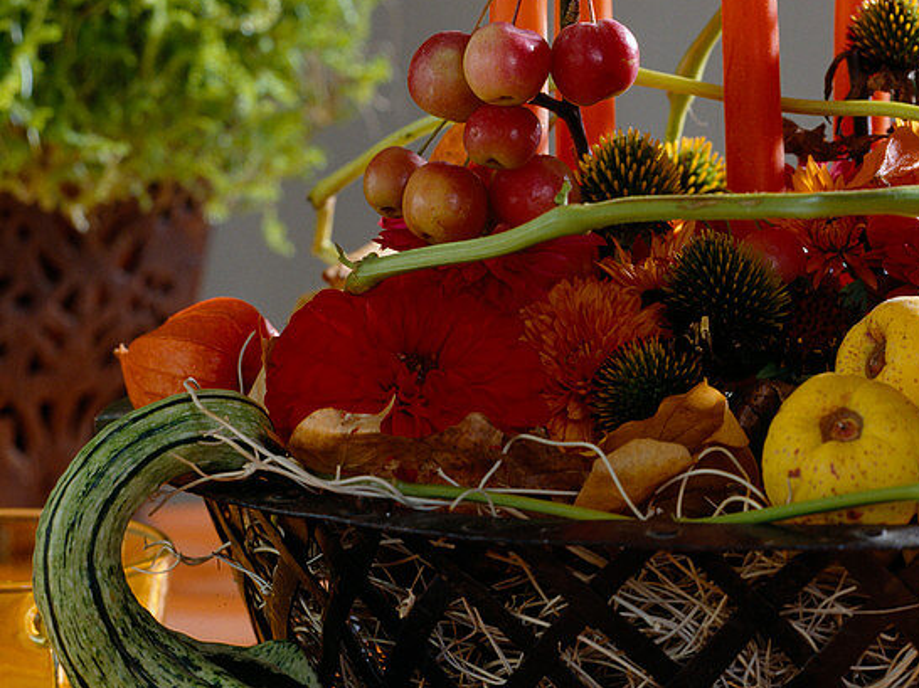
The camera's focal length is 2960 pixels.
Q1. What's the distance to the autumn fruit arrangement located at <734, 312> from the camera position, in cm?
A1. 76.6

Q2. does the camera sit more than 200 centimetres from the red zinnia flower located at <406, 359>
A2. nope

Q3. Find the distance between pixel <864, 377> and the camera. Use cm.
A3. 74.8

